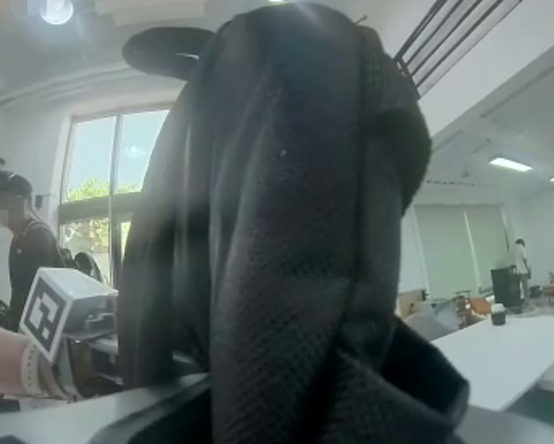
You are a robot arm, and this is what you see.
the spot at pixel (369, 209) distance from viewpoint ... 0.07 m.
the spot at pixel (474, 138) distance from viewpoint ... 2.69 m.
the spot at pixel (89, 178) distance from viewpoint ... 3.49 m.
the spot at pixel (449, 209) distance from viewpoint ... 4.37 m.
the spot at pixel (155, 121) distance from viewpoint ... 3.94 m.
